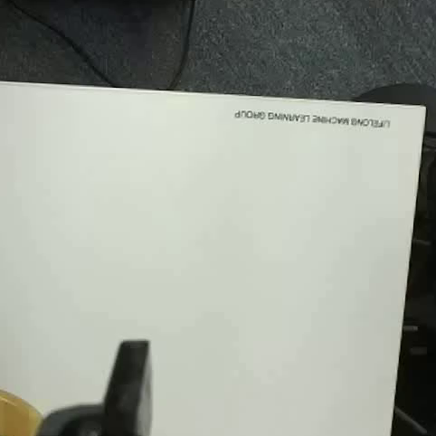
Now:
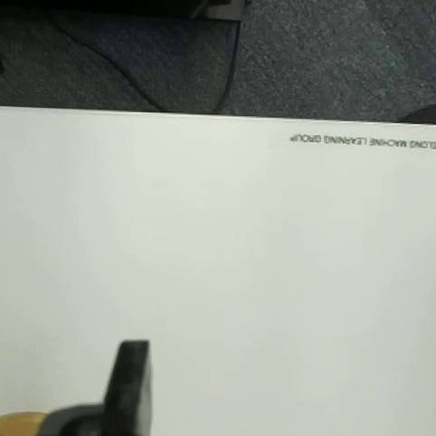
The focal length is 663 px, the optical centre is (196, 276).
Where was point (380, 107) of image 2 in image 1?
[332, 87]
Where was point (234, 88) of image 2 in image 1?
[188, 66]
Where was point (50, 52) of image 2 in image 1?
[0, 25]
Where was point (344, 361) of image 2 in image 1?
[287, 334]
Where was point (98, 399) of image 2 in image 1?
[43, 373]
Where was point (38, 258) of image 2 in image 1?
out of view
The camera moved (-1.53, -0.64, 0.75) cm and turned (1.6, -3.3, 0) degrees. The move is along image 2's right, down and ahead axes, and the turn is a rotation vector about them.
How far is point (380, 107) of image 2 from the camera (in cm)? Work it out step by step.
Match in image 1: (332, 87)
Lens distortion: small
With the camera's turn undone = (332, 87) rotated by (-1.6, 3.3, 0) degrees = (371, 104)
Shift in x = 371 - 380 = -9 px, too small to triangulate
Depth by eye ≈ 137.9 cm
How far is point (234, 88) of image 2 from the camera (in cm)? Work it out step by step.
Match in image 1: (188, 66)
Lens distortion: small
With the camera's turn undone = (188, 66) rotated by (-1.6, 3.3, 0) degrees = (226, 86)
Shift in x = 226 - 234 = -8 px, too small to triangulate
Depth by eye ≈ 132.3 cm
